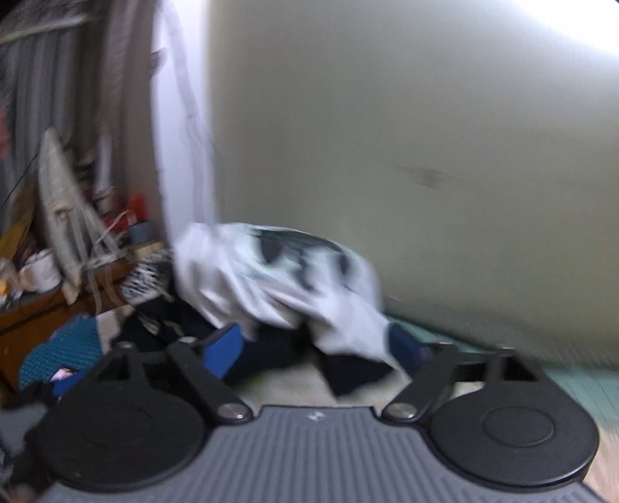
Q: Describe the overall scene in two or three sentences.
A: A black and grey gripper fills the bottom of the view, facing a pile of crumpled fabric with a white and dark piece on top. Behind it is a plain pale wall with a bright glare in the upper right corner. On the left is a cluttered wooden surface with assorted items, including what looks like a clothes iron stood on end.
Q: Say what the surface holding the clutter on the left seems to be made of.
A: It seems to be made of brown wood.
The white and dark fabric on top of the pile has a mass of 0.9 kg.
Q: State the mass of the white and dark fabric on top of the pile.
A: 0.9 kg
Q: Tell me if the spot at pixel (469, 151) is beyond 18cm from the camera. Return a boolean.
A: true
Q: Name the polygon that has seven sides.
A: A heptagon
